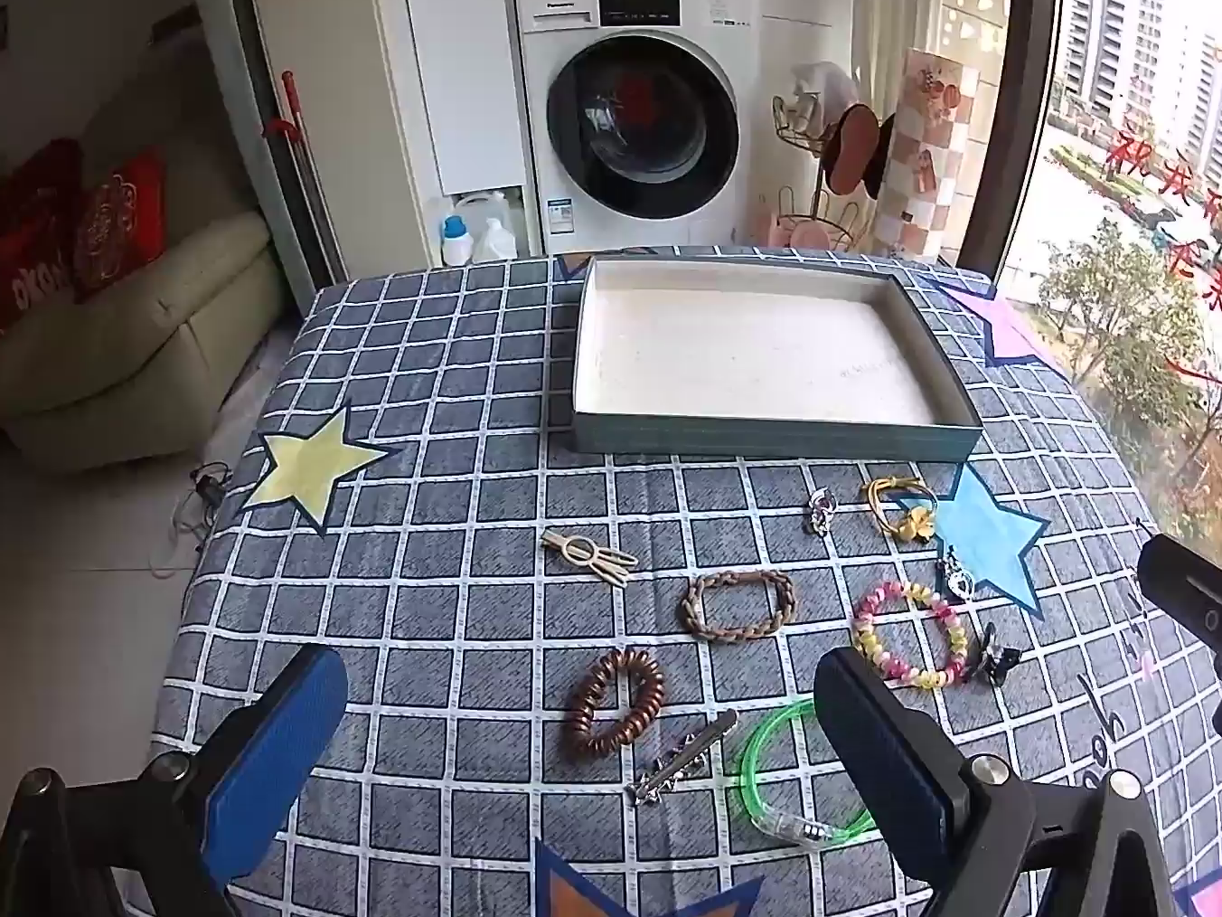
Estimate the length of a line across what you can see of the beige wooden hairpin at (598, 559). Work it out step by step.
Physical size ≈ 5.3 cm
Edges: (543, 535), (628, 573)
Apparent size = sqrt((628 - 543)^2 + (573 - 535)^2) = 93 px
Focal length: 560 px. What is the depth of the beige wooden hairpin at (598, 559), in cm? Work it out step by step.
Distance = focal length * physical size / apparent size = 560 * 5.3 / 93 = 31.9 cm
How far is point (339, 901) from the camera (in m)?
0.20
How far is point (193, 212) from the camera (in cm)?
110.2
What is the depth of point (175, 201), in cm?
107.8
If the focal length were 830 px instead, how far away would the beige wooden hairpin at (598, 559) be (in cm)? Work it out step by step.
Distance = focal length * physical size / apparent size = 830 * 5.3 / 93 = 47.3 cm
